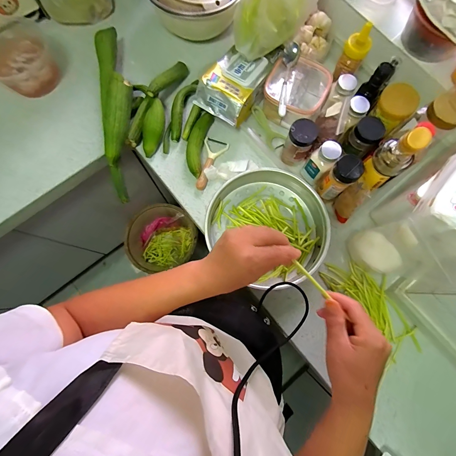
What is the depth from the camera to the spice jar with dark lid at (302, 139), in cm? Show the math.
Edge pixels: (309, 119), (290, 165)
Actual size across the line of sight ≈ 11.4 cm
Size in pixels = √((309 - 290)² + (165 - 119)²) = 50 px
Focal length ≈ 270 px
Depth = focal length · actual size / size in pixels = 270 · 11.4 / 50 = 61.6 cm
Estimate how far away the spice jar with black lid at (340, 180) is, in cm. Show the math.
Edge pixels: (320, 197), (360, 158)
Actual size across the line of sight ≈ 11.8 cm
Size in pixels = √((360 - 320)² + (197 - 158)²) = 56 px
Depth = focal length · actual size / size in pixels = 270 · 11.8 / 56 = 56.9 cm
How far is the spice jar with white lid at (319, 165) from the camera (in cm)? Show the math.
Edge pixels: (338, 143), (304, 178)
Actual size across the line of sight ≈ 11.0 cm
Size in pixels = √((338 - 304)² + (178 - 143)²) = 49 px
Depth = focal length · actual size / size in pixels = 270 · 11.0 / 49 = 60.6 cm
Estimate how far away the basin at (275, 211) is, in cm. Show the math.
Edge pixels: (264, 168), (264, 290)
Actual size across the line of sight ≈ 26.9 cm
Size in pixels = 290 - 168 = 122 px
Depth = focal length · actual size / size in pixels = 270 · 26.9 / 122 = 59.5 cm
